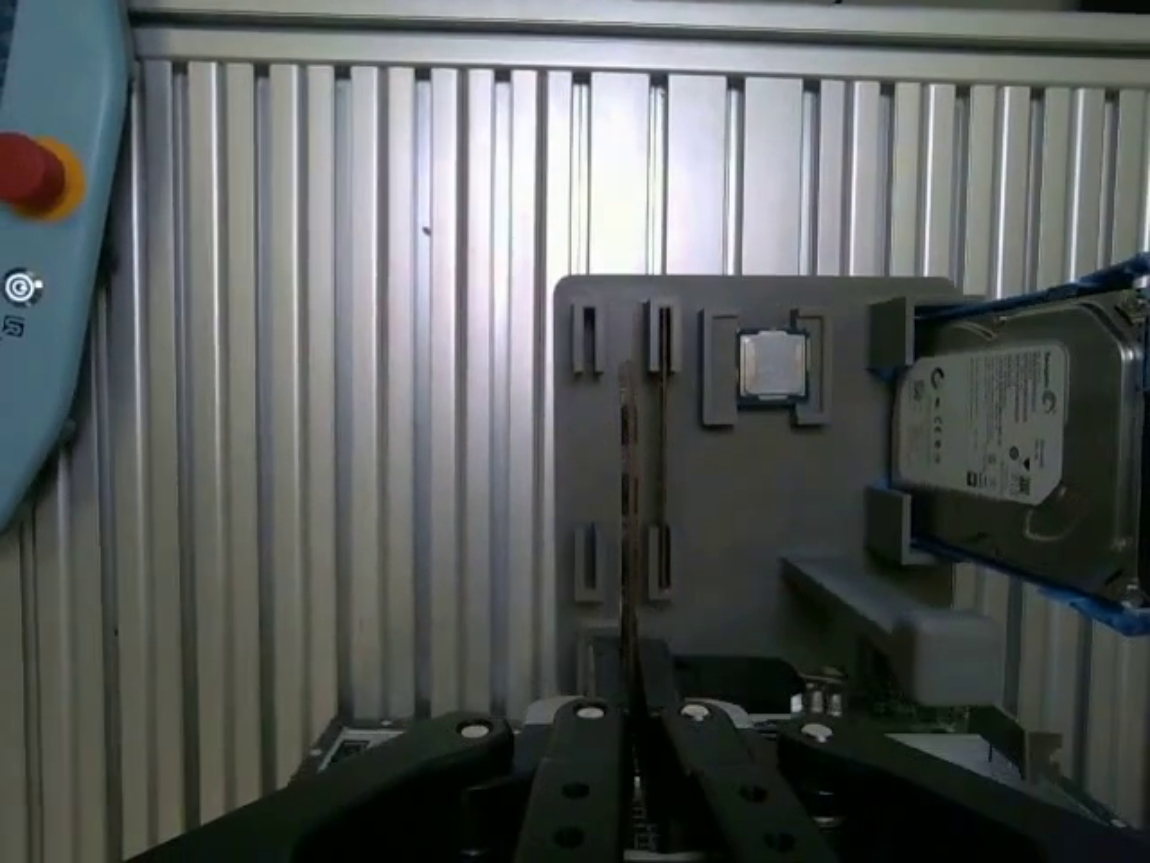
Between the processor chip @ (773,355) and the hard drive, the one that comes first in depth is the hard drive.
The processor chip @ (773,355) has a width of 1.3 inches.
